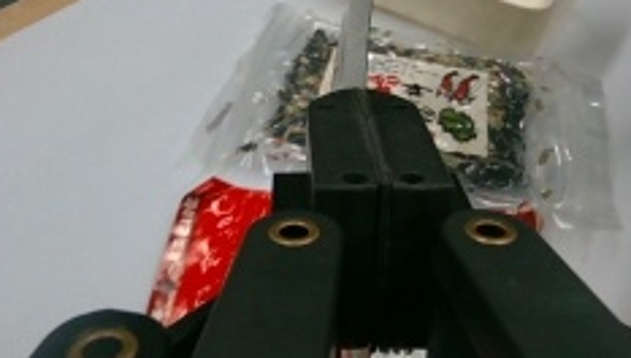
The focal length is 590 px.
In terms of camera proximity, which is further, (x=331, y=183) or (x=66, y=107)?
(x=66, y=107)

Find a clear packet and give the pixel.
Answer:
[423,98]

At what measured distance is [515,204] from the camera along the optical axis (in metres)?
0.360

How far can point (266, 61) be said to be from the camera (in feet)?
1.473

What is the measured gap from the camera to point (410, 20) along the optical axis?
51.4 cm

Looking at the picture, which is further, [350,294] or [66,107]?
[66,107]

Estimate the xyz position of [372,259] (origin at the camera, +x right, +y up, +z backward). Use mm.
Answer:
(8, -12, -88)

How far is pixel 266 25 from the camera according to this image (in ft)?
1.603

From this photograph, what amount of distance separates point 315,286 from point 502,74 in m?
0.418

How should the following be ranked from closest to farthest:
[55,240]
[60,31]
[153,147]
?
[55,240]
[153,147]
[60,31]

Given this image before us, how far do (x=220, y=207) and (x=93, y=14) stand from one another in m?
0.263

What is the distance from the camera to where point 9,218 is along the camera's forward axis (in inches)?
13.95

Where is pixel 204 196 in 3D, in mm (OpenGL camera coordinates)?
(-68, -11, -361)

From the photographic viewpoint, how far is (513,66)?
45.8 cm

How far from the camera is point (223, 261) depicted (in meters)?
0.334

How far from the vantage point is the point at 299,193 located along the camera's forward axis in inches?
3.84

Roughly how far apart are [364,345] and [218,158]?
30.9 centimetres

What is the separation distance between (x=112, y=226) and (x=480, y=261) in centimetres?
31.5
